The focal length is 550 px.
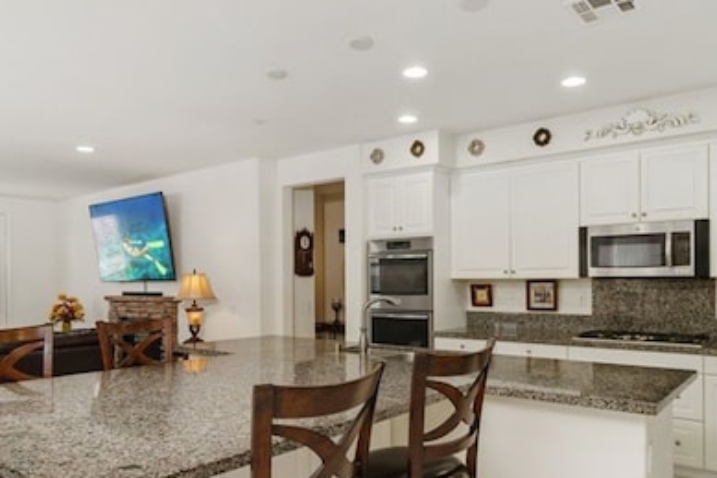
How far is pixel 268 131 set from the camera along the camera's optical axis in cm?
473

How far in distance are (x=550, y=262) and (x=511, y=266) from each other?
1.05ft

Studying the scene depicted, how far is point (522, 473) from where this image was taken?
2.18 meters

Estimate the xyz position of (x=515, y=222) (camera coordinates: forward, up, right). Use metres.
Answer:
(4.44, 0.13, 1.28)

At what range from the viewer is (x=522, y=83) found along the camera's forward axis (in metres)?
3.52

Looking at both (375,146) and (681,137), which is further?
(375,146)

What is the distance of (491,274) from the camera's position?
4550 millimetres

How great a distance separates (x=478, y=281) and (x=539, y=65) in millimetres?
2197

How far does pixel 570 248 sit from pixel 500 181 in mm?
808

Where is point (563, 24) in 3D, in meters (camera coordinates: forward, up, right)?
(2.70, 1.04, 1.00)

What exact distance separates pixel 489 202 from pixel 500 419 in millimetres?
2638

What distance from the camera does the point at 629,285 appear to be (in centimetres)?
415

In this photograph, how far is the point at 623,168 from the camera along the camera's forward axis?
392cm

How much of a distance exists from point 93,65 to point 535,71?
258cm

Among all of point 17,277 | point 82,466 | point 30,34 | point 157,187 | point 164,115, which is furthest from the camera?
point 17,277

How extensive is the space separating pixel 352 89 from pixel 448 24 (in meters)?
1.06

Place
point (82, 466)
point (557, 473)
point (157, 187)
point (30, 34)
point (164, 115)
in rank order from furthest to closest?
point (157, 187) > point (164, 115) > point (30, 34) > point (557, 473) > point (82, 466)

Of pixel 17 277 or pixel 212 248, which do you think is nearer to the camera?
pixel 212 248

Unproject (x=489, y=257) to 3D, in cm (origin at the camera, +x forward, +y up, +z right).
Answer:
(457, -16, 110)

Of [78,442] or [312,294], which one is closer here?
[78,442]

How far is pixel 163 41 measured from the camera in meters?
2.96

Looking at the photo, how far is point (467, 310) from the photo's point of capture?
5.01 metres

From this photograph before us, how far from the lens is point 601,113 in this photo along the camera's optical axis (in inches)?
157
